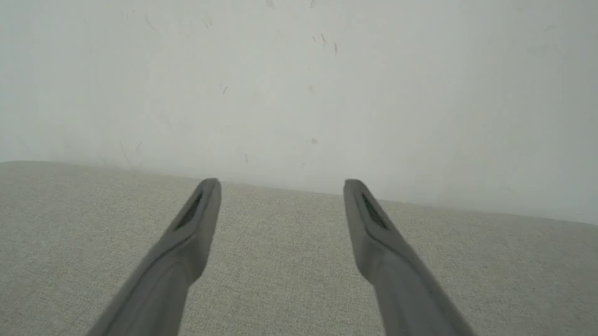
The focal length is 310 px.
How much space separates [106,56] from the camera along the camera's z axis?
1.680 feet

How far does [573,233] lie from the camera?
40.3cm

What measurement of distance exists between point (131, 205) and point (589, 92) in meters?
0.635

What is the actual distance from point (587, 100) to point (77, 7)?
784 mm

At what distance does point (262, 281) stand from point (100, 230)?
0.209 meters

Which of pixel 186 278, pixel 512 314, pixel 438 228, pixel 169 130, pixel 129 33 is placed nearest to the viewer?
pixel 186 278

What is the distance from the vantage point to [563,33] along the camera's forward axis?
386 mm

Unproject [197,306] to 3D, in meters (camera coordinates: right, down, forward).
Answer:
(-0.090, 0.122, 0.275)

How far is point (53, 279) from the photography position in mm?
290

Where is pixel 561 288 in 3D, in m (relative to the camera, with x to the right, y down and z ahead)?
(0.258, 0.119, 0.312)

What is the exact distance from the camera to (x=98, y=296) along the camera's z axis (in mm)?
276

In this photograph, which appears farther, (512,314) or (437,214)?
(437,214)

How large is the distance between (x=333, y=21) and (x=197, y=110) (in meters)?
0.276

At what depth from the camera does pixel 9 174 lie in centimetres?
46.7

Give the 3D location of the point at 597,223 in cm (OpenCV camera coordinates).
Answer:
(48.1, 8.9, 50.6)

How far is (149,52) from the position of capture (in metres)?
0.494

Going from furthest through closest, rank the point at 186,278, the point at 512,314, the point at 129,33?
the point at 129,33 → the point at 512,314 → the point at 186,278

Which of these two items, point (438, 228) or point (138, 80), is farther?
point (138, 80)

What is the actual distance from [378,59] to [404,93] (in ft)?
0.212

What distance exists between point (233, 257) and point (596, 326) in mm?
336

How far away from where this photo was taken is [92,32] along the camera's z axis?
0.492 metres

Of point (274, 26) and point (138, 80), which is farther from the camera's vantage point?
point (138, 80)

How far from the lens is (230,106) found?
0.522 metres
